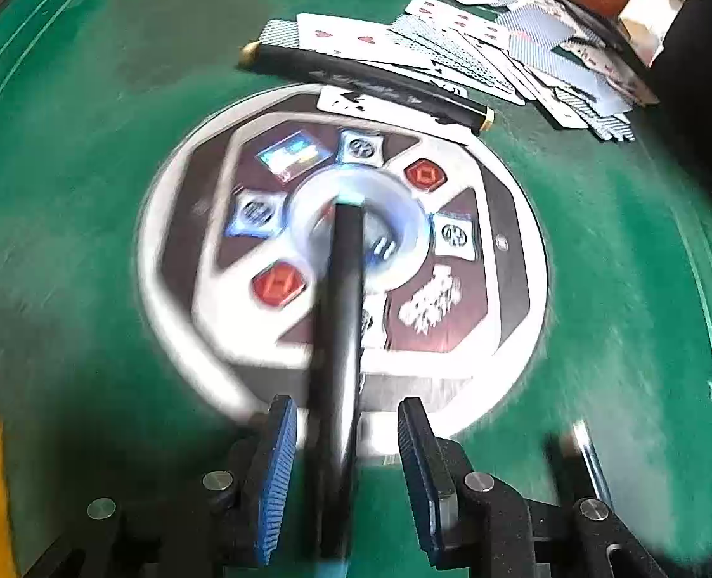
What's the distance to the surface at (77, 381) from the camera position, in millimeters? Return JSON.
=> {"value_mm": 114}
Give the depth of the surface at (517, 48) relative to the camera. [millimeters] Return JSON.
=> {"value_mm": 244}
Guess how far the surface at (144, 479) is from the lens. [millimeters] Return JSON.
=> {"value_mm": 107}
